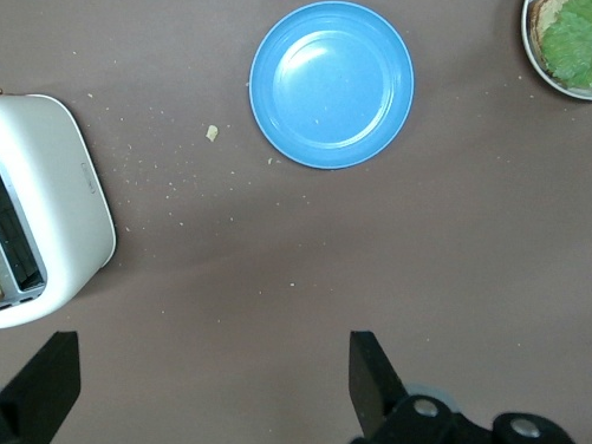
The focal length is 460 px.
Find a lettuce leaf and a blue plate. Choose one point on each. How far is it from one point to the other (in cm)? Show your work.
Lettuce leaf: pixel (580, 44), depth ≈ 53.3 cm
Blue plate: pixel (331, 80), depth ≈ 56.2 cm
Gap across the image ≈ 29.1 cm
Depth gap = 56.2 - 53.3 = 2.9 cm
Straight-line distance = sqrt(gap across the image^2 + depth gap^2) = sqrt(29.1^2 + 2.9^2) = 29.2 cm
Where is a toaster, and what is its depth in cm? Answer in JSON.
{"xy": [11, 150], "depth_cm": 41.5}
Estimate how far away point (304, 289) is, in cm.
60.8
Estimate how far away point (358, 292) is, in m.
0.61
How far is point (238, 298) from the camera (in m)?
0.61
